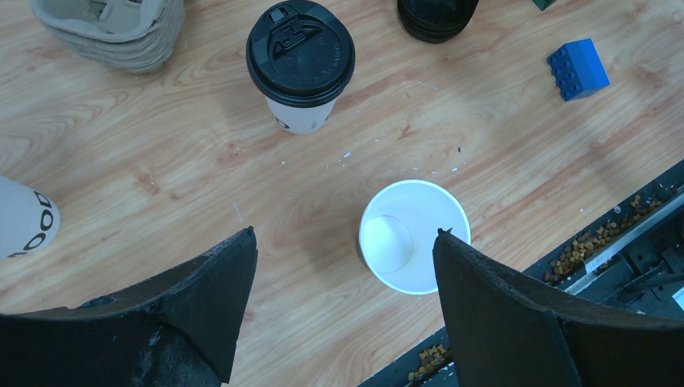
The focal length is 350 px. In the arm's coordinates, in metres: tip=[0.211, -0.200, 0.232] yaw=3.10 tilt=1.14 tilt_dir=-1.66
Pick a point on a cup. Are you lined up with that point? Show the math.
Cup: at (29, 213)
Spot straight below the gripper: (321, 264)
Offset right in the image ~ -0.251 m
Offset up in the image ~ 0.036 m
Image right, in the arm's axes = (cos(yaw), sin(yaw)) = (cos(3.10), sin(3.10)) = (-0.999, 0.042)
Image up, in the arm's axes = (-sin(yaw), cos(yaw)) = (-0.042, -0.999)
Move = offset right * image right + offset up * image up = -0.251 * (-0.999, 0.042) + 0.036 * (-0.042, -0.999) = (0.249, -0.047) m
Target = tip + move = (0.211, -0.200) + (0.249, -0.047) = (0.460, -0.247) m
Distance to move = sqrt(0.249**2 + (-0.047)**2) = 0.253 m
Lined up (within 0.02 m)? 0.253 >= 0.02, so no
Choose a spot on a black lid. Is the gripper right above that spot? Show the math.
Black lid: at (300, 44)
Spot straight below the gripper: (321, 264)
Offset right in the image ~ -0.027 m
Offset up in the image ~ 0.167 m
Image right, in the arm's axes = (cos(yaw), sin(yaw)) = (cos(3.10), sin(3.10)) = (-0.999, 0.042)
Image up, in the arm's axes = (-sin(yaw), cos(yaw)) = (-0.042, -0.999)
Move = offset right * image right + offset up * image up = -0.027 * (-0.999, 0.042) + 0.167 * (-0.042, -0.999) = (0.020, -0.168) m
Target = tip + move = (0.211, -0.200) + (0.020, -0.168) = (0.231, -0.368) m
Distance to move = sqrt(0.020**2 + (-0.168)**2) = 0.169 m
Lined up (within 0.02 m)? 0.169 >= 0.02, so no
